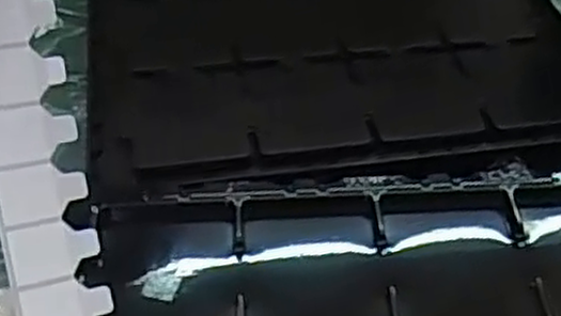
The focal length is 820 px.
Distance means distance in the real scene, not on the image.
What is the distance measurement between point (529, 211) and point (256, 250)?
0.166 m

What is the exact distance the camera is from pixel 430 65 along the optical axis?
607 millimetres

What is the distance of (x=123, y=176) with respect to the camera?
525 millimetres

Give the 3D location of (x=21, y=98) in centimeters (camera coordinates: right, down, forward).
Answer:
(-8.7, -2.0, 28.2)

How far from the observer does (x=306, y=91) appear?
0.587 m

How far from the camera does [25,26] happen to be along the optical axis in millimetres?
282

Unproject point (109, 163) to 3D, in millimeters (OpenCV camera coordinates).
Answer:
(-110, 4, 534)

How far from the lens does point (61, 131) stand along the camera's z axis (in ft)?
0.940

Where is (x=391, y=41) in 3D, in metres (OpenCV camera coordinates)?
(0.088, -0.093, 0.646)

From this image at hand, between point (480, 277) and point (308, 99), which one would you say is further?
point (308, 99)

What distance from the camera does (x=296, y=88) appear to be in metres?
0.590

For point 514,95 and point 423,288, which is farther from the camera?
point 514,95

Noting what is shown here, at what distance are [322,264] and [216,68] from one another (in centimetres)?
20.2

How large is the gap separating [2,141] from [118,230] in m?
0.194

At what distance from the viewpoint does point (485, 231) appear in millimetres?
479

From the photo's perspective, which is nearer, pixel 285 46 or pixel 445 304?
pixel 445 304

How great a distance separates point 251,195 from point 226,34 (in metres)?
0.196

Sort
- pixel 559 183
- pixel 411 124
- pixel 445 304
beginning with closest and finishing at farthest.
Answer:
1. pixel 445 304
2. pixel 559 183
3. pixel 411 124

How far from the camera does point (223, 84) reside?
0.592 metres

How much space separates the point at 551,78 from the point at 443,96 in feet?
0.292

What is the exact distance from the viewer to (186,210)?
19.00 inches

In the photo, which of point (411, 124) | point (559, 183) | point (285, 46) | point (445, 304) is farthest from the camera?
point (285, 46)
